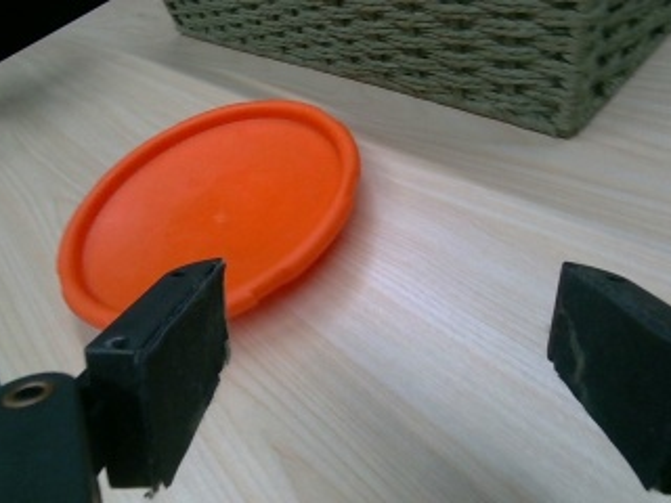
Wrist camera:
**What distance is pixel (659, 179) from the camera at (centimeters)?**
17.6 cm

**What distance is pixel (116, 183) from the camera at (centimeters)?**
24.9 cm

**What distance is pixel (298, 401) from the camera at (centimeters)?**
16.0 cm

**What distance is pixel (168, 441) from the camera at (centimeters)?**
7.0 cm

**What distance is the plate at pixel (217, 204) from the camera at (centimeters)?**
22.9 cm

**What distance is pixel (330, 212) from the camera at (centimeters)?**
18.5 cm

